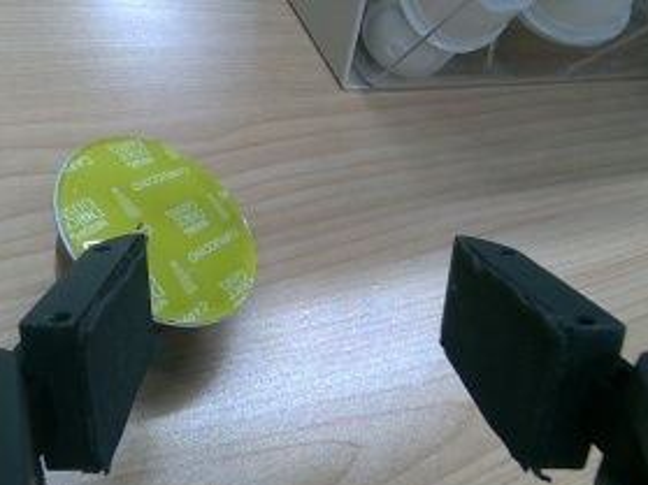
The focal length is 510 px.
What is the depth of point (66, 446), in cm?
7.4
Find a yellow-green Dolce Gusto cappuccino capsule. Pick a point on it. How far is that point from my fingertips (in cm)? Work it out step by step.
Where the fingertips would meet: pixel (289, 256), depth ≈ 10.8 cm
Yellow-green Dolce Gusto cappuccino capsule: pixel (131, 189), depth ≈ 12.1 cm
Forward = object depth - fingertip depth = 12.1 - 10.8 = 1.3 cm
Right of the fingertips ≈ -3.7 cm
Down from the fingertips ≈ -1.7 cm
Straight-line distance = √(forward² + right² + down²) = √(1.3² + (-3.7)² + (-1.7)²) = 4.3 cm
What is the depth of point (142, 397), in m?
0.133
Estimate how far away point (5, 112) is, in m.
0.179
